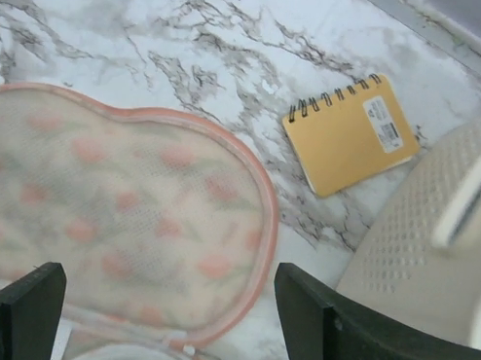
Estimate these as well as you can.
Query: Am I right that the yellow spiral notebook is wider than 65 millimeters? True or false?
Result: true
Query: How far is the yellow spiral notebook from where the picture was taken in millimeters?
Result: 375
